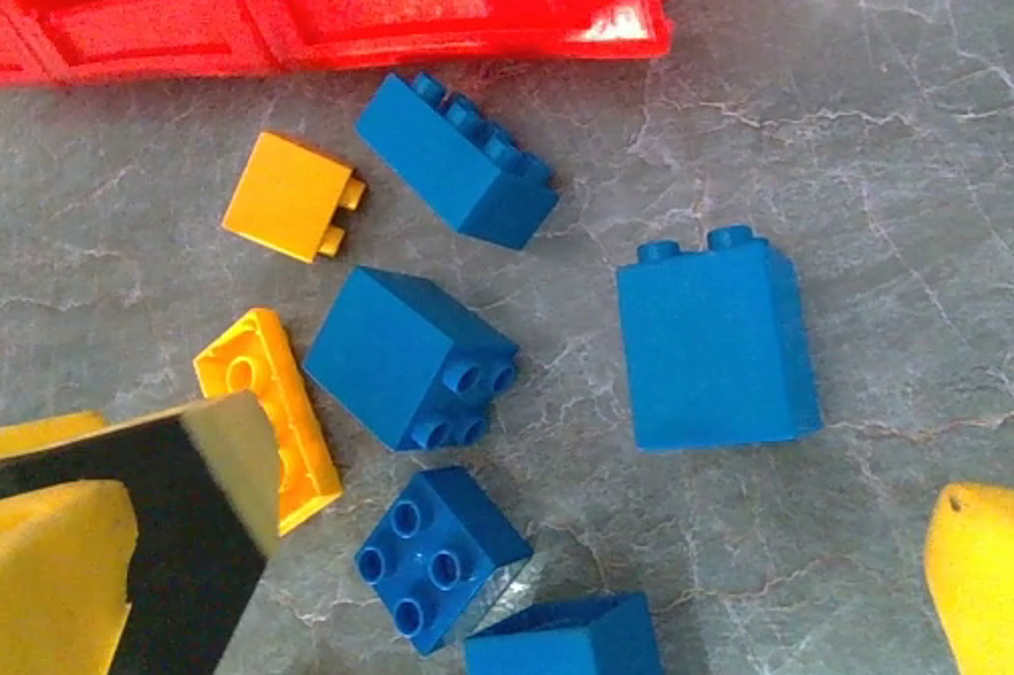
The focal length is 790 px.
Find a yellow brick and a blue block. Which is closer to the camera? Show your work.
Yellow brick: at (250, 357), depth ≈ 24.6 cm
Blue block: at (712, 323), depth ≈ 15.7 cm
Compare the depths: 15.7 < 24.6
Closer: blue block
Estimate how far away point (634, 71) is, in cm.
21.1
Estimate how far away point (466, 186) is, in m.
0.19
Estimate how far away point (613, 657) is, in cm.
16.3
